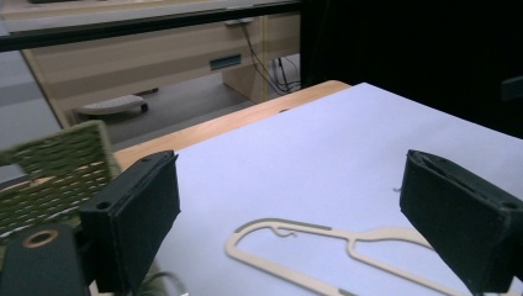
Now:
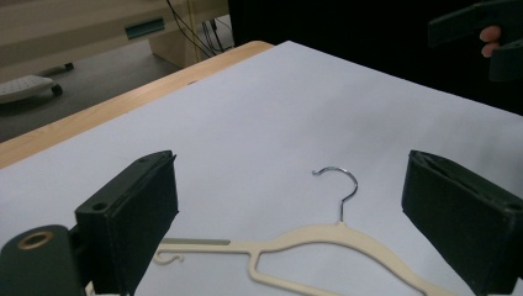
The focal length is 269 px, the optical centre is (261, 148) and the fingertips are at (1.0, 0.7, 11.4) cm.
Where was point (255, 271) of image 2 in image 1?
[354, 252]
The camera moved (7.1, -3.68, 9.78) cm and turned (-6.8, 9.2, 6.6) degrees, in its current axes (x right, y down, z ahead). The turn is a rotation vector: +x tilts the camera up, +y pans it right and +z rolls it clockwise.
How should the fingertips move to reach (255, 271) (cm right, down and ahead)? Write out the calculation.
Match in image 1: (354, 252)
Lens distortion: small
With the camera's turn undone = (354, 252) rotated by (6.8, -9.2, -6.6) degrees = (314, 205)
Shift in y = 205 − 271 = -66 px
Pixels from centre = 205 − 148 = 57 px
Depth = (focal length × move down − pixels from centre × move ahead) ÷ shift = (269 × (-3.68) − 57 × 9.78) ÷ (-66) = (-989.92 − 557.46) ÷ (-66) = -1547.38 ÷ (-66) = 23.4 cm
Right of the camera ≈ -0.5 cm
Down from the camera ≈ 10.9 cm
From the fingertips = (right, down, depth) − fingertips = (-0.5, 10.9, 23.4) − (1.0, 0.7, 11.4) = (-1.5, 10.2, 12.0) cm
Would the fingertips close on that exact spot? no
